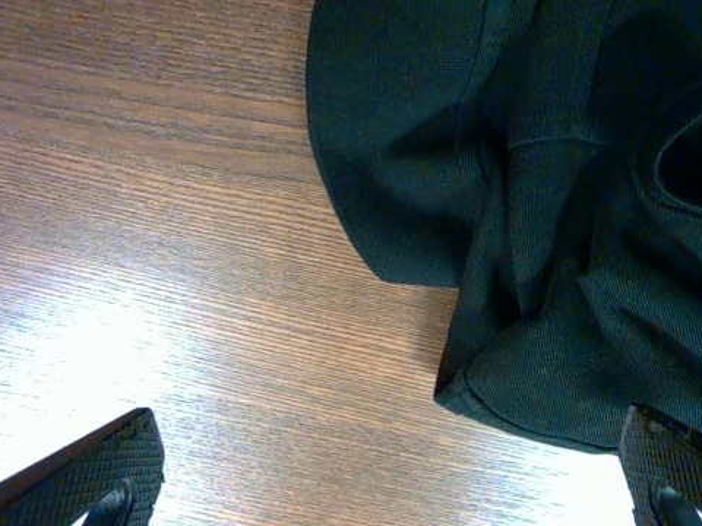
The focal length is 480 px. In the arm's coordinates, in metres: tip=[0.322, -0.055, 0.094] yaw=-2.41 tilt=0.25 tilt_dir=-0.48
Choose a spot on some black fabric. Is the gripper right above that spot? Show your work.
Black fabric: pixel (590, 158)
Going straight down, the gripper lands at: (415, 291)
Gap right in the image ~ 0.057 m
Gap up in the image ~ 0.054 m
Image right, in the arm's axes = (cos(yaw), sin(yaw)) = (cos(-2.41), sin(-2.41)) = (-0.744, -0.668)
Image up, in the arm's axes = (-sin(yaw), cos(yaw)) = (0.668, -0.744)
Move = gap right * image right + gap up * image up = 0.057 * (-0.744, -0.668) + 0.054 * (0.668, -0.744) = (-0.006, -0.078) m
New position = tip + move = (0.322, -0.055) + (-0.006, -0.078) = (0.316, -0.133) m
Length of the move = sqrt((-0.006)**2 + (-0.078)**2) = 0.078 m
Lined up (within 0.02 m)? 0.078 >= 0.02, so no
